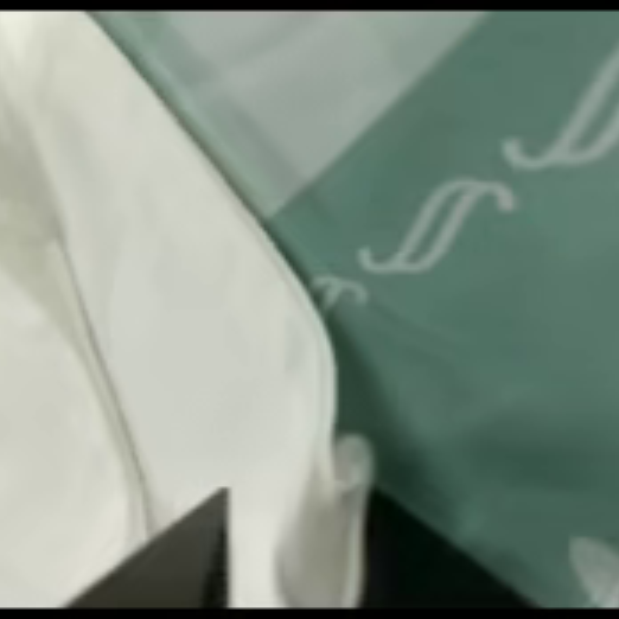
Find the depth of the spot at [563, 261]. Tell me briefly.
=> Close to 13.6 cm.
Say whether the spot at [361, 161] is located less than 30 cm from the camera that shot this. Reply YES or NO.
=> YES.
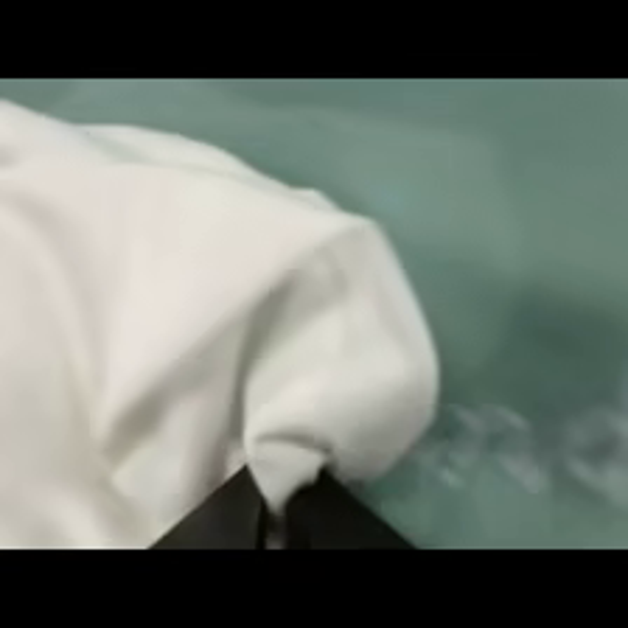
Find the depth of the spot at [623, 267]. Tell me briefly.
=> Close to 12.4 cm.
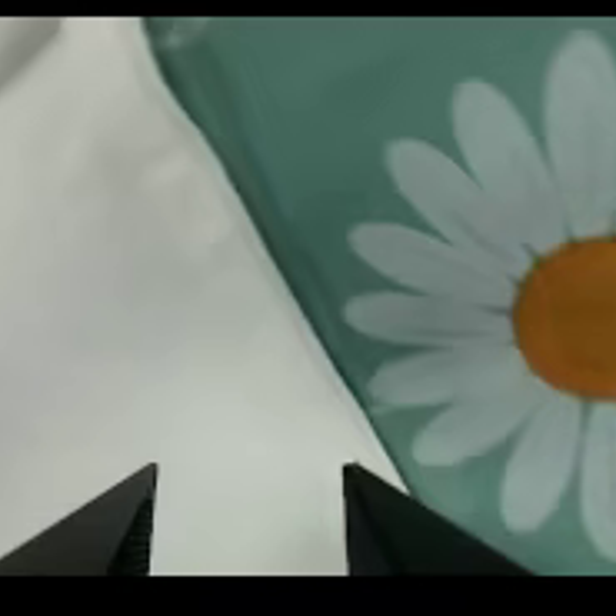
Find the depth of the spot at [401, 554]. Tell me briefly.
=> Close to 14.9 cm.
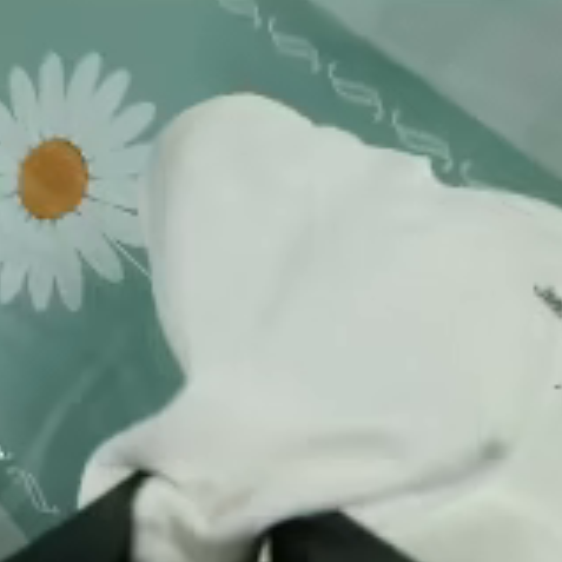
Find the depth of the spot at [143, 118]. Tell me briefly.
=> Close to 38.9 cm.
